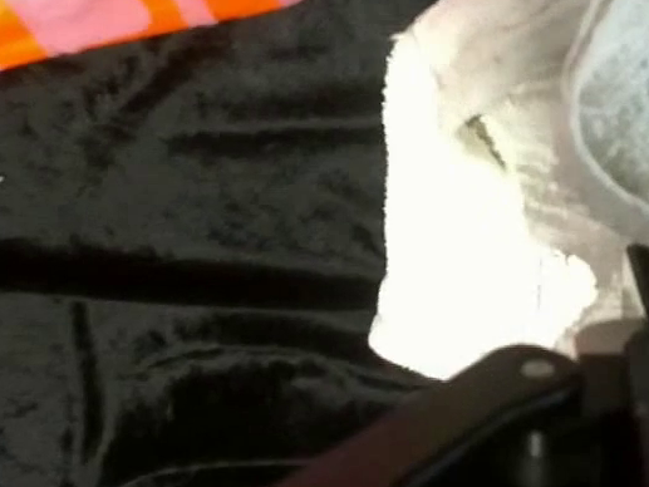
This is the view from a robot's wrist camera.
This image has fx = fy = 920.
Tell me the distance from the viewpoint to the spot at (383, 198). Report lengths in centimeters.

About 35.7 cm from the camera.

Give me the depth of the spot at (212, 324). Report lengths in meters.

Around 0.411 m.

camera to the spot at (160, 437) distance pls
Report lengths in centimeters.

The spot at (160, 437) sits about 44.6 cm away.

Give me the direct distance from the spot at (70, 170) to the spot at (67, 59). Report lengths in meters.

Close to 0.047 m.

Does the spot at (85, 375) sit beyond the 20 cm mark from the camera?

yes

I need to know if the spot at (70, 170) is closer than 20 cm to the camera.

no

